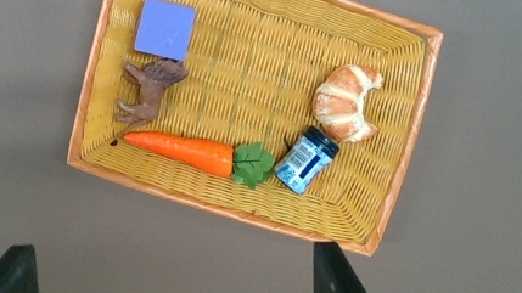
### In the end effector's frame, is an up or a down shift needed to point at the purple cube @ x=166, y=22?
Up.

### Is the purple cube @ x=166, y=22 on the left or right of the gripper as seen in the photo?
Left.

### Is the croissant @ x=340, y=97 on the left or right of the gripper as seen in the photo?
Right.

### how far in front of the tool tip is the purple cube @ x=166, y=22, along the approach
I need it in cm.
37.7 cm.

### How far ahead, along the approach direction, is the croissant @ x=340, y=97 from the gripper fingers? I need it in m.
0.396 m.

